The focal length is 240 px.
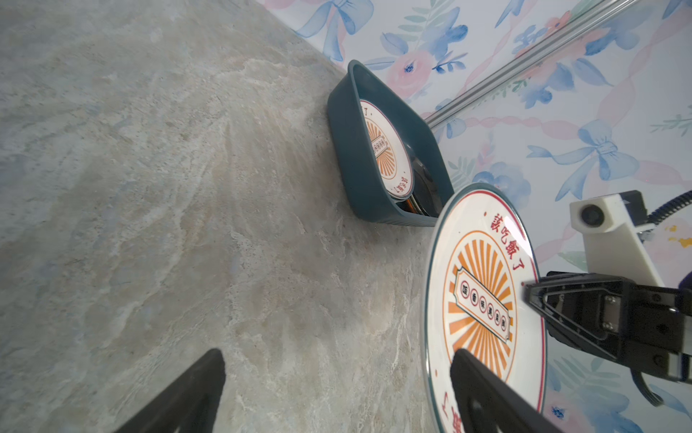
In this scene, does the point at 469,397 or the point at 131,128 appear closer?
the point at 469,397

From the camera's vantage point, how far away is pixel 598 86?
58.2cm

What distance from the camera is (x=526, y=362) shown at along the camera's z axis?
198 mm

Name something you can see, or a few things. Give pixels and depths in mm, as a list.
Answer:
- dark teal plastic bin (352, 157): 346 mm
- orange sunburst (483, 300): 178 mm

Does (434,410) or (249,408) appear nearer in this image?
(434,410)

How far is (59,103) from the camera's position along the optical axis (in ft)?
0.53

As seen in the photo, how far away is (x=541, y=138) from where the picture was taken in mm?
648

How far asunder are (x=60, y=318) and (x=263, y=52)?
0.34 m

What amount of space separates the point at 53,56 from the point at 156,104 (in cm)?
5.9

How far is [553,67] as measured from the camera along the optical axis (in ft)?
2.09

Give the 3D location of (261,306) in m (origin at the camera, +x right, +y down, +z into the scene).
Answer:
(-0.071, 0.072, 0.217)

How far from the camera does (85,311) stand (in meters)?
0.14

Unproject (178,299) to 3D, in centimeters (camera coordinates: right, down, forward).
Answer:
(-11.7, 5.3, 17.4)

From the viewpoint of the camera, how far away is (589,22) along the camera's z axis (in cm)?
57.3

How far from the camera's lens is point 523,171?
0.67 m

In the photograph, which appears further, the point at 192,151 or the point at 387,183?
the point at 387,183

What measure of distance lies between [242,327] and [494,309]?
20.1 centimetres

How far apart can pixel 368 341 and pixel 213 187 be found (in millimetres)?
242
